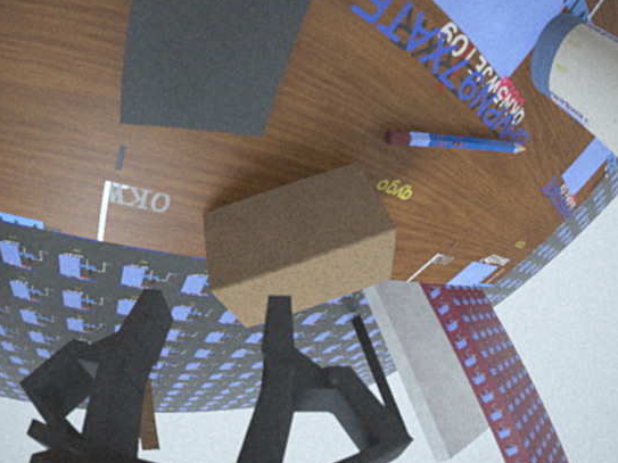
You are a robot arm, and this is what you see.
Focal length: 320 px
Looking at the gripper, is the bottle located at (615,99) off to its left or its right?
right

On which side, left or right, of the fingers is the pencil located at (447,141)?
right

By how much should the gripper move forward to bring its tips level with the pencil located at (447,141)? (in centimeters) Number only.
7.7

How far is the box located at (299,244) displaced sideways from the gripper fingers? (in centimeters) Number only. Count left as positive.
-2.9

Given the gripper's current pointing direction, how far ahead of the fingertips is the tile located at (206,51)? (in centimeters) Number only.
3.3

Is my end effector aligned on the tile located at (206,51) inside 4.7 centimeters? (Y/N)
N

